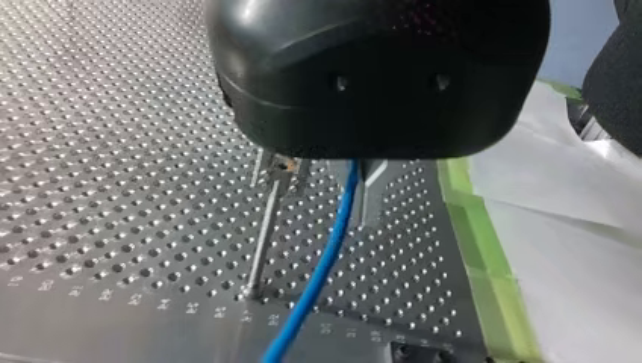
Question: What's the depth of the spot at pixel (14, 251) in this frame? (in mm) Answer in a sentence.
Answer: The spot at pixel (14, 251) sits about 332 millimeters away.

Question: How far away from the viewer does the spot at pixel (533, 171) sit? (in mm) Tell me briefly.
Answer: Looks like 632 millimeters.

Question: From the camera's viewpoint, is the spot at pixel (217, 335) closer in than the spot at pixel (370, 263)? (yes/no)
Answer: Yes.

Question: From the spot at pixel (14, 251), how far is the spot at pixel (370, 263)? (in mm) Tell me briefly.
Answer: Just about 276 millimeters.

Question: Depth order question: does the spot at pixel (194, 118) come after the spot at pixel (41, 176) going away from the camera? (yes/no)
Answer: Yes.

